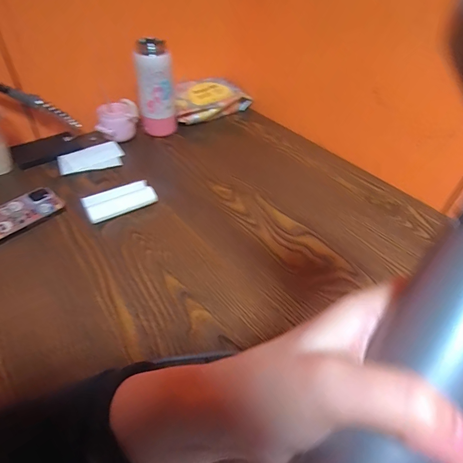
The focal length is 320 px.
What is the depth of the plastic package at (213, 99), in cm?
73.7
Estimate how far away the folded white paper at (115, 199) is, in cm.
52.6
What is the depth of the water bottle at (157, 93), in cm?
62.2
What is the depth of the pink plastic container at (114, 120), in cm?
64.6
